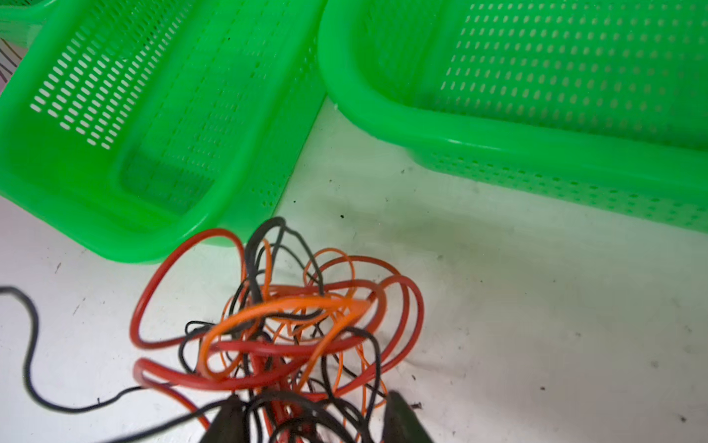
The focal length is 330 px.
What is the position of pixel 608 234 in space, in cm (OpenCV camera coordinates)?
(13.7, 0.7, 20.4)

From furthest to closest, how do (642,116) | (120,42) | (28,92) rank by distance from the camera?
(120,42) > (28,92) > (642,116)

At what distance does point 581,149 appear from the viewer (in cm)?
12.5

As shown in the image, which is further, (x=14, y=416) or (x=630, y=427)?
(x=14, y=416)

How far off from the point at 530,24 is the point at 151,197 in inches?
13.07

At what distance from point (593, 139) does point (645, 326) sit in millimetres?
114

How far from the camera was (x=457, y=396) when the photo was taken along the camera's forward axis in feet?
0.626

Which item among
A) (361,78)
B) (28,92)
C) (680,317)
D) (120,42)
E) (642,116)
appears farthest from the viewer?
(120,42)

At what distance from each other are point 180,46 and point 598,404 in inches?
17.17

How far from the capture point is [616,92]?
22.6 cm

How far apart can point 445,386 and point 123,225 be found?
0.201 meters

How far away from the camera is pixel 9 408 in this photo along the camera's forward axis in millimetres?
251

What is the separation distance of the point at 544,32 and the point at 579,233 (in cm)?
13.7

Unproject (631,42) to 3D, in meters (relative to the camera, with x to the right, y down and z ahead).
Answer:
(0.171, -0.105, 0.234)

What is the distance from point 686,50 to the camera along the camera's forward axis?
8.86 inches

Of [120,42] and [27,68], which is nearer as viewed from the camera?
[27,68]

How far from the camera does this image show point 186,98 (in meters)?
0.317

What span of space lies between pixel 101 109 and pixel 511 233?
1.194ft

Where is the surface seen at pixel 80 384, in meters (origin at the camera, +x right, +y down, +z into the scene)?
(-0.223, 0.125, 0.243)

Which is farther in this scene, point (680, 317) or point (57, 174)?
point (57, 174)

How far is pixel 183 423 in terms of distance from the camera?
216 millimetres

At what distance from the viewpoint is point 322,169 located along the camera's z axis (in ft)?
0.850

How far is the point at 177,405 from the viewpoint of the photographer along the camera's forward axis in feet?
0.727
